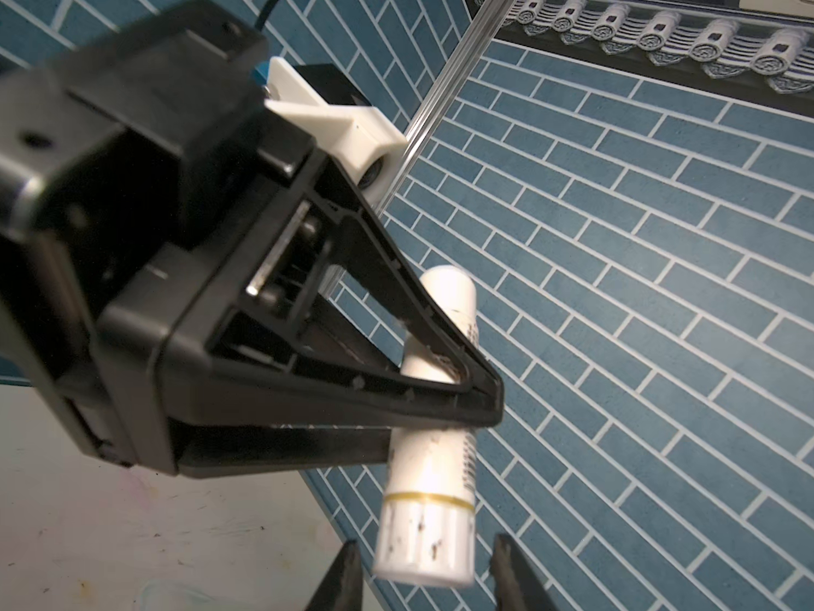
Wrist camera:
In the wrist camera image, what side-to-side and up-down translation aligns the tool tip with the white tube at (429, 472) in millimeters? right by 3 millimetres / up by 19 millimetres
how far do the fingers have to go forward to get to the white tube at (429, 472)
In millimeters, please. roughly 7 millimetres
